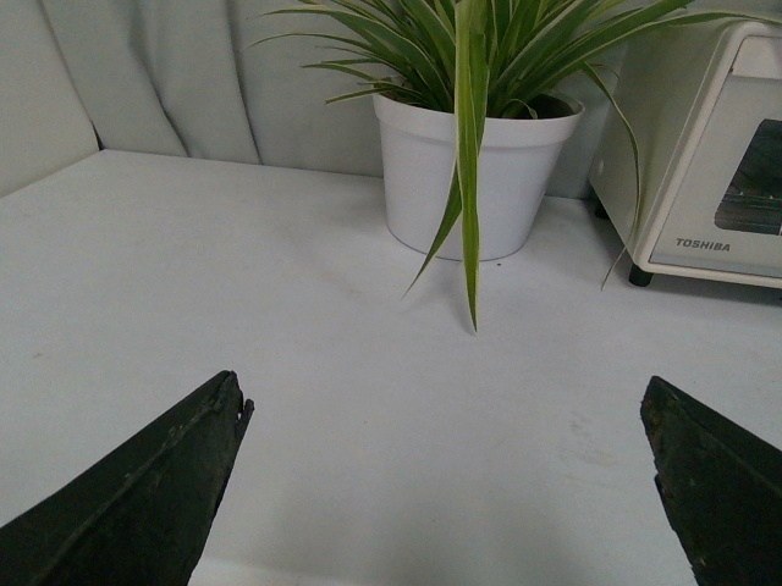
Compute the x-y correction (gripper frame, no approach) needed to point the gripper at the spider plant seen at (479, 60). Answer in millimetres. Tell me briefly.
You'd move 48 mm right and 44 mm up.
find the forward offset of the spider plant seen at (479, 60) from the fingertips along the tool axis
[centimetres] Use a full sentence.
The fingertips would come level with the spider plant seen at (479, 60) after a forward move of 27.1 cm.
